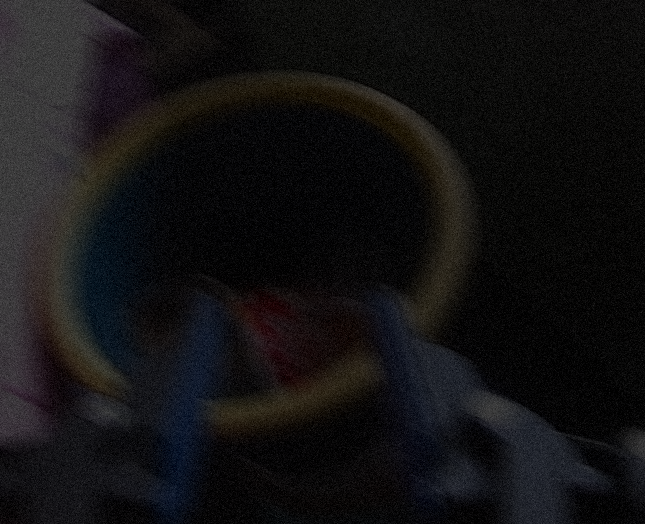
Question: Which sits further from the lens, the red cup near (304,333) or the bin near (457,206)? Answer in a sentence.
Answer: Comparing the bin near (457,206) with the red cup near (304,333), the object at greater depth is the red cup.

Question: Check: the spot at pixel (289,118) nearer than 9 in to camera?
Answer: nope

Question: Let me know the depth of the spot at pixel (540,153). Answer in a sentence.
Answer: The distance between the lens and the spot at pixel (540,153) is 24.4 in.

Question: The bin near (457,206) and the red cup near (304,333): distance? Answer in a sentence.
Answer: The red cup near (304,333) lies at a distance from the bin near (457,206) of about 5.9 in.

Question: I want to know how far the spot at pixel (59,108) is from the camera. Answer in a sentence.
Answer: The spot at pixel (59,108) sits 14.7 in from the camera.

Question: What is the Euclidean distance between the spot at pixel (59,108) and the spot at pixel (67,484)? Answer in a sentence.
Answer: The vector from the spot at pixel (59,108) to the spot at pixel (67,484) has a length of 15.1 in.

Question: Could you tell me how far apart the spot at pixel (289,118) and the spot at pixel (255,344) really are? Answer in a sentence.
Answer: The spot at pixel (289,118) and the spot at pixel (255,344) sit about 5.9 in from each other.

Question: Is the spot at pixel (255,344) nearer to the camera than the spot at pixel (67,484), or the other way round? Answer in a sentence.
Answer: Of the spot at pixel (67,484) and the spot at pixel (255,344), the shallower in depth is the spot at pixel (67,484).

